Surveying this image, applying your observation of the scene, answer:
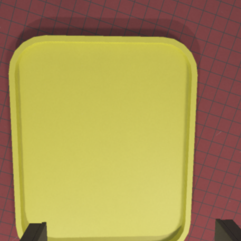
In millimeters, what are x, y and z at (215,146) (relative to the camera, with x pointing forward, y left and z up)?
(288, -109, -30)

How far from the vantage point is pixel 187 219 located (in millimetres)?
285

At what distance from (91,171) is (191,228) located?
0.140 meters

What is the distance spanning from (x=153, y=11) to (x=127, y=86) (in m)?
0.083

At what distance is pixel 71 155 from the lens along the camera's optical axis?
10.84 inches

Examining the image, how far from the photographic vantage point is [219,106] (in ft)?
0.925

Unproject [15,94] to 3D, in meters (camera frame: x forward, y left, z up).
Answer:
(0.254, 0.109, 0.027)

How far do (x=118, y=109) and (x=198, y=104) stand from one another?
0.090 m

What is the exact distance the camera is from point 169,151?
28.2cm

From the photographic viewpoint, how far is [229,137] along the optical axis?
0.287 metres

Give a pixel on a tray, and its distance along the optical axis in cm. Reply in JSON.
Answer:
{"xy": [103, 138], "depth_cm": 27.5}

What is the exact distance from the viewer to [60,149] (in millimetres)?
274

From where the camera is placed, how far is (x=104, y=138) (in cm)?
27.5

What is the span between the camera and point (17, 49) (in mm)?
248
